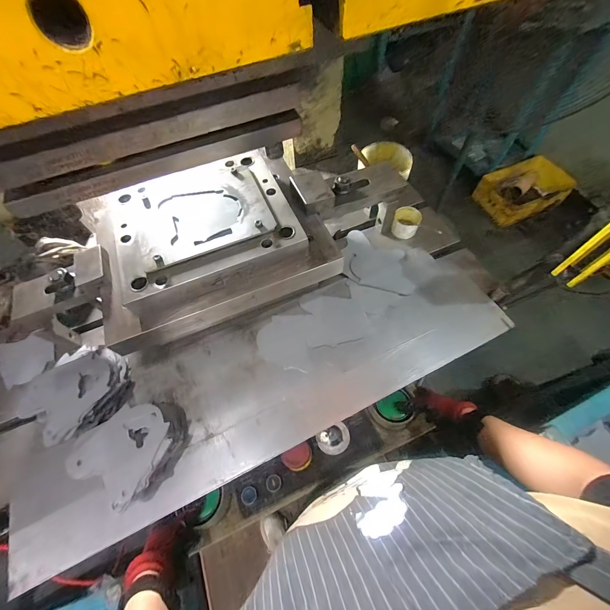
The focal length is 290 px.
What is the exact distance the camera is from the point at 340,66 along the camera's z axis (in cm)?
72.7

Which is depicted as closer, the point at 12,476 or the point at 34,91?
the point at 34,91

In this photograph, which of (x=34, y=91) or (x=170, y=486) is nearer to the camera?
(x=34, y=91)

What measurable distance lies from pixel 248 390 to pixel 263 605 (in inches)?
14.39

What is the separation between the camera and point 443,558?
21.4 centimetres

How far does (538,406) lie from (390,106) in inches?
79.82

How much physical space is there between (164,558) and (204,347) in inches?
13.61

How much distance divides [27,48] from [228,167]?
486 mm

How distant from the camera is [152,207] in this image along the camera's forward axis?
0.559 metres

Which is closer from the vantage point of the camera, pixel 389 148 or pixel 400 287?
pixel 400 287

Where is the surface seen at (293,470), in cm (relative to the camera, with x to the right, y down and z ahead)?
(-2.1, 31.9, 56.7)

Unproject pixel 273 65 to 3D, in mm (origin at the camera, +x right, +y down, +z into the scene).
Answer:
(-27, -210, 258)

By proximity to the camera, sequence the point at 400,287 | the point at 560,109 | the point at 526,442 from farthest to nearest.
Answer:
1. the point at 560,109
2. the point at 400,287
3. the point at 526,442

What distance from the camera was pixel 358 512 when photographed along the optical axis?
0.274 m

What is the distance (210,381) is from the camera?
595mm

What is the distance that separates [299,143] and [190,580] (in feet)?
5.094

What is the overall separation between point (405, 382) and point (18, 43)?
632 millimetres

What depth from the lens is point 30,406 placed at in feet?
1.751

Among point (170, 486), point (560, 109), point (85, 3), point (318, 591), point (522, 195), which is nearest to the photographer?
point (85, 3)

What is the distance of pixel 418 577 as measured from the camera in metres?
0.210

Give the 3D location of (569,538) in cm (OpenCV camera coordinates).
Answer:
(16.7, 14.8, 18.6)

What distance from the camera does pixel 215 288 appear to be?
0.513 metres

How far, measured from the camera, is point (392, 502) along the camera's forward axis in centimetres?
26.8
